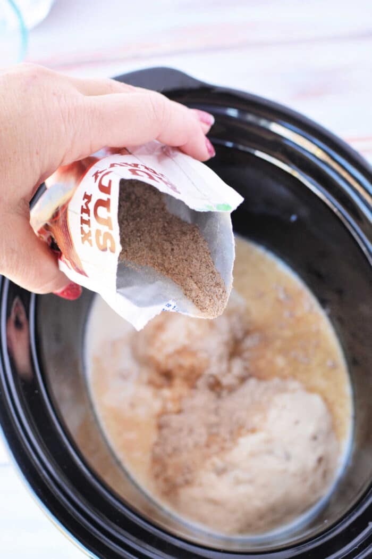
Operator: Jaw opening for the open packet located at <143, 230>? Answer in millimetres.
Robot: 95 millimeters
